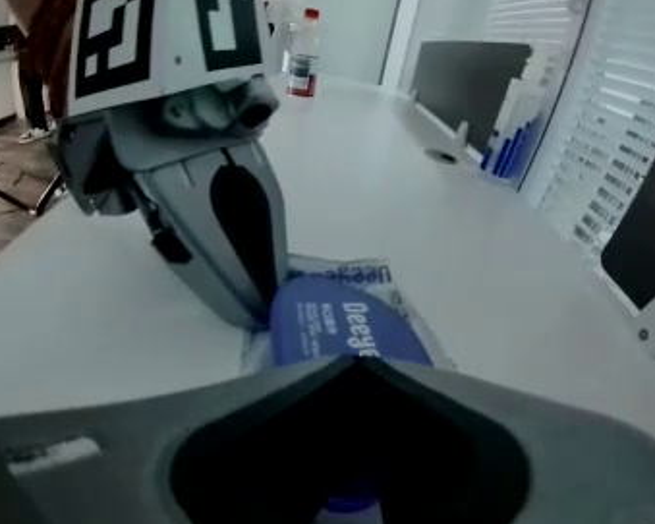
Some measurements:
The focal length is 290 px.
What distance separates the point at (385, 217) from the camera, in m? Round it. 0.29 m
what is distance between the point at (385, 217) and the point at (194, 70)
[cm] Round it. 23 cm
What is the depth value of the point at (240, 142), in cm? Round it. 16 cm
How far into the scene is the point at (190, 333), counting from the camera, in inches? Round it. 7 in
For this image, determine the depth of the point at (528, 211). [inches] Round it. 15 in
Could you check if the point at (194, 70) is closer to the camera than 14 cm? yes
